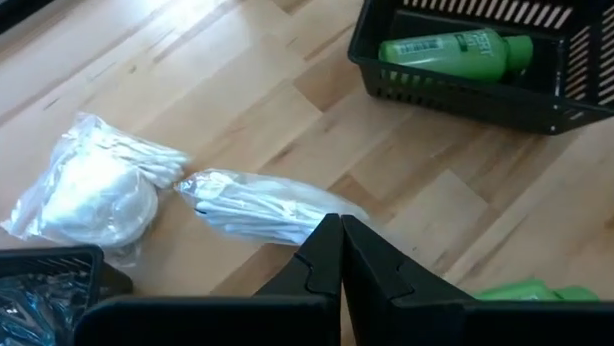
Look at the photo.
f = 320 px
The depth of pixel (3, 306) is 0.19 m.
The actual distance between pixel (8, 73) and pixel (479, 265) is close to 0.40 m.
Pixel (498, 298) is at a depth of 0.17 m.
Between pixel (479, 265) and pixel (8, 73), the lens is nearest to pixel (479, 265).
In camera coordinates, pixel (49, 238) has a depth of 0.21 m.
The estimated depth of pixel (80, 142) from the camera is 0.23 m.
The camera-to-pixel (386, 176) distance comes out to 0.22 m.
